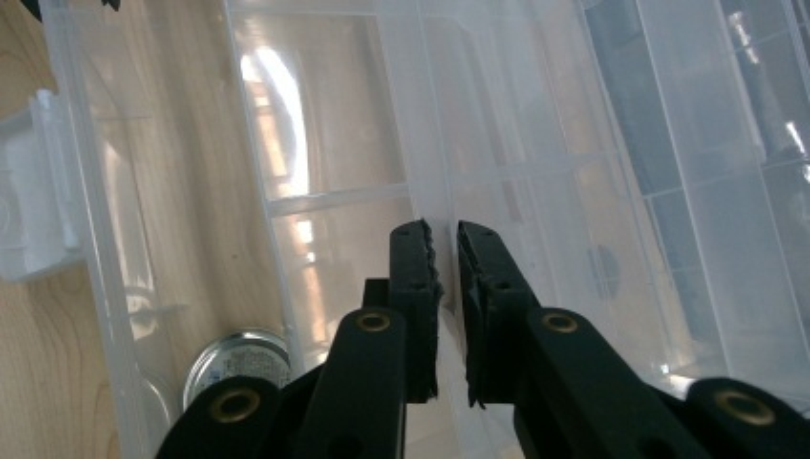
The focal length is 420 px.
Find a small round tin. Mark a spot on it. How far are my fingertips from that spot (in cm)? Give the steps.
Where the fingertips would meet: at (437, 253), depth: about 11.2 cm
Small round tin: at (249, 354), depth: about 23.3 cm
Forward = object depth - fingertip depth = 23.3 - 11.2 = 12.1 cm
Right of the fingertips: about -9.6 cm
Down from the fingertips: about 6.4 cm
Distance = sqrt(forward^2 + right^2 + down^2) = sqrt(12.1^2 + (-9.6)^2 + 6.4^2) = 16.7 cm
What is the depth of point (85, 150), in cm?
16.2
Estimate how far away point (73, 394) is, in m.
0.22
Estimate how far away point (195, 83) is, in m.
0.27
